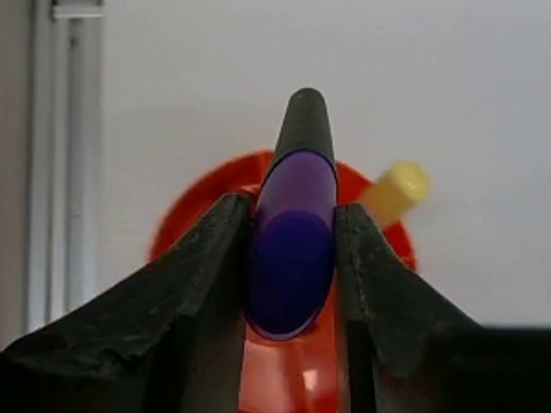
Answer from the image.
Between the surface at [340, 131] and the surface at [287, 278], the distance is 396 mm.
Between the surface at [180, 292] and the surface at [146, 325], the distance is 12 mm.
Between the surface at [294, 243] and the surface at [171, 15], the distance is 428 mm.
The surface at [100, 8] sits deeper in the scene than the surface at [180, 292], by 434 mm.
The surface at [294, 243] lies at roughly 122 mm from the camera.
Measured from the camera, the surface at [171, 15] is 518 mm away.
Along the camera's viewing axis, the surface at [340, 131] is 511 mm out.
